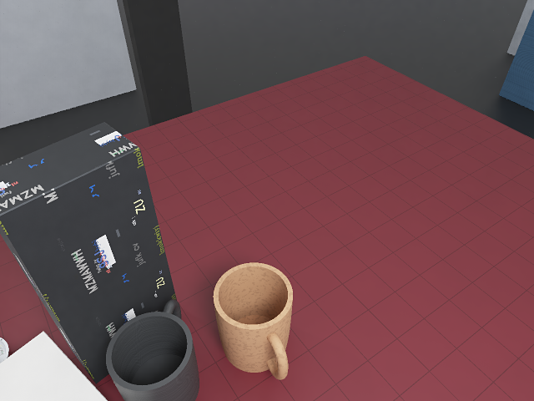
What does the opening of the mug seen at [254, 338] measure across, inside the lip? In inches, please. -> 2.7 in
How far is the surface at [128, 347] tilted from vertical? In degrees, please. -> 1 degree
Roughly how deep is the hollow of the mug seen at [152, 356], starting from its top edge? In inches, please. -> 2.8 in
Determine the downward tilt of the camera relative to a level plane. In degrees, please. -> 42 degrees
